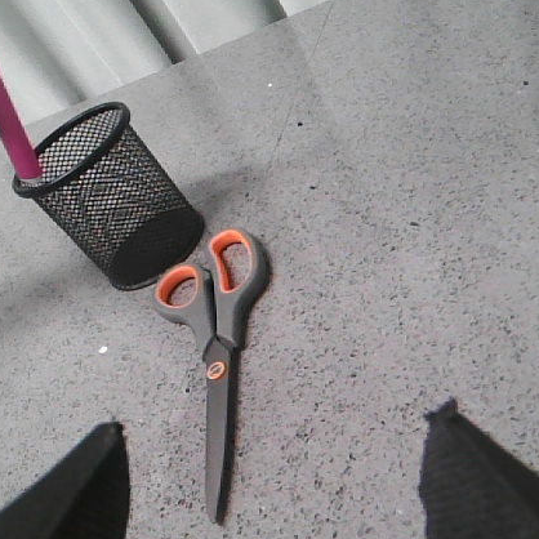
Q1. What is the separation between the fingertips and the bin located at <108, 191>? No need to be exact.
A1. Roughly 12 in.

